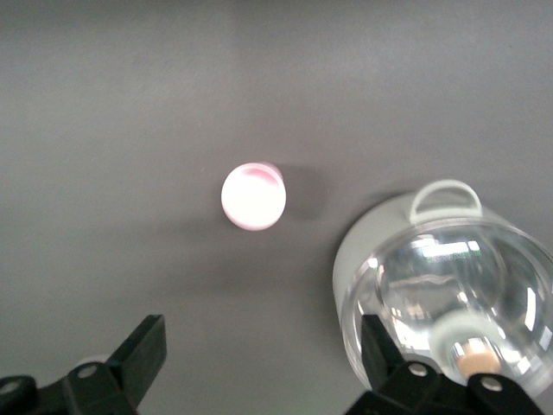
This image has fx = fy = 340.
How wide does the hand have to open to take the pink cup at (253,195), in cm?

Close to 8.3 centimeters.

what is distance of the grey pot at (448,286) to the camera
In cm, please.

Estimated at 44.9 centimeters.

Range to the pink cup at (253,195), in cm?

42.8 centimeters.

